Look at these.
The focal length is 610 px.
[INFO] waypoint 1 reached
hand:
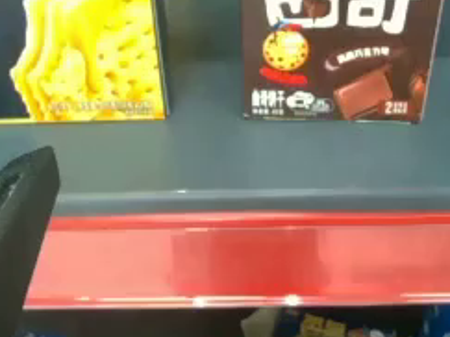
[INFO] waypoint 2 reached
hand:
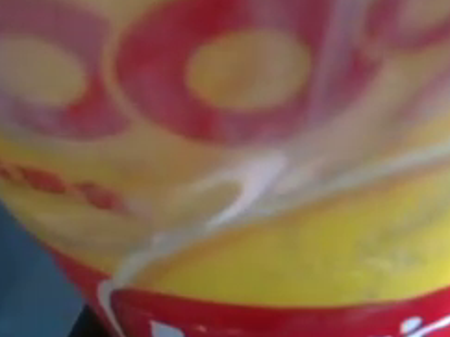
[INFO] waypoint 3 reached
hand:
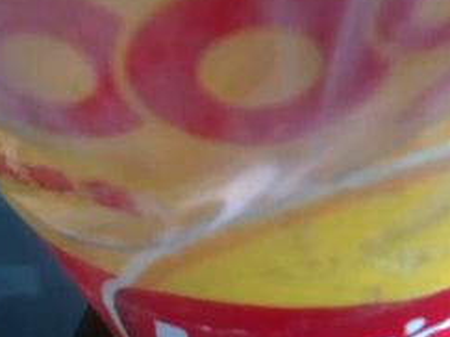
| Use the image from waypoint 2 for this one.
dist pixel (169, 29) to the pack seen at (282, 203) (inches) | 0.6 |
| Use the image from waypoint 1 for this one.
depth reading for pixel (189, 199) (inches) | 9.9 |
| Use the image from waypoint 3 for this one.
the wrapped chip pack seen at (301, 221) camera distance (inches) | 1.8 |
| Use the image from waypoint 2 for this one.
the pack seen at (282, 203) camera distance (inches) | 1.8 |
